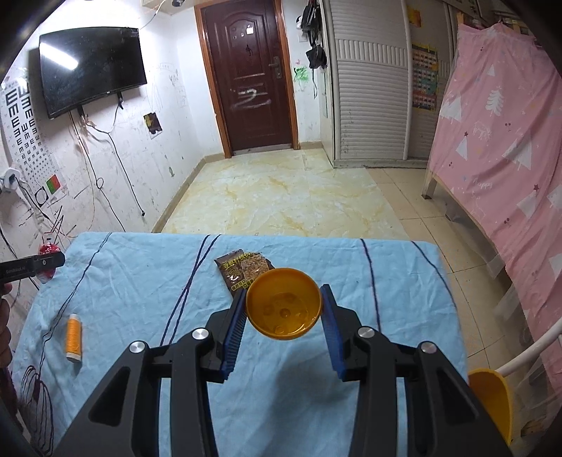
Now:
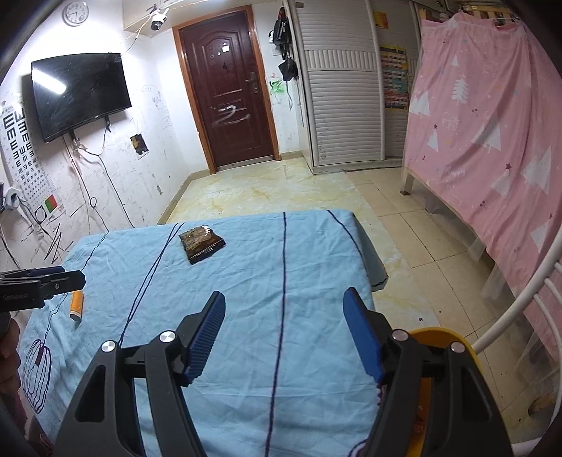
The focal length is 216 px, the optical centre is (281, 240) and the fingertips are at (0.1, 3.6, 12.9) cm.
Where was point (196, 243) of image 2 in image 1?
[247, 280]
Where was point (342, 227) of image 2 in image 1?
[436, 271]
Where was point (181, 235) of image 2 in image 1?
[219, 261]
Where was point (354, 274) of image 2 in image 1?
[455, 339]
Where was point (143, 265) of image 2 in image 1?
[162, 300]
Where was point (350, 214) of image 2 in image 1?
[437, 252]
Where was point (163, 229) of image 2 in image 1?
[188, 241]
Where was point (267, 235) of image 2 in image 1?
[348, 275]
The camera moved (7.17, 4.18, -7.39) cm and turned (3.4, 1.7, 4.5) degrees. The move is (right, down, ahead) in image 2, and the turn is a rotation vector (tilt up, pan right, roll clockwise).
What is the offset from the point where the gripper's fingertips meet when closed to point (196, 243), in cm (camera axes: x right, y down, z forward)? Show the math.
Same point in image 1: (247, 280)
Lens distortion: small
Without the rotation = (247, 280) rotated by (-3.4, -1.7, -4.5) degrees = (244, 297)
Shift in y = 297 − 243 = 54 px
Pixels from centre = 297 − 240 = 57 px
Depth = (focal length × move down − pixels from centre × move ahead) ÷ shift = (216 × 4.18 − 57 × (-7.39)) ÷ 54 = (902.88 − (-421.23)) ÷ 54 = 1324.11 ÷ 54 = 24.5 cm
Right of the camera ≈ -10.2 cm
Down from the camera ≈ 0.4 cm
From the fingertips = (right, down, depth) − fingertips = (-10.2, 0.4, 24.5) − (0.1, 3.6, 12.9) = (-10.3, -3.2, 11.6) cm
Would closing now pinch that exact spot? no
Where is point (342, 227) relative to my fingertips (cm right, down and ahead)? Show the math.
Same point in image 1: (436, 271)
Lens distortion: too large to triangulate
Depth by eye ≈ 23.7 cm
Right of the camera ≈ 6.9 cm
Down from the camera ≈ -1.4 cm
From the fingertips = (right, down, depth) − fingertips = (6.9, -1.4, 23.7) − (0.1, 3.6, 12.9) = (6.8, -5.0, 10.8) cm
Would closing now pinch that exact spot? no
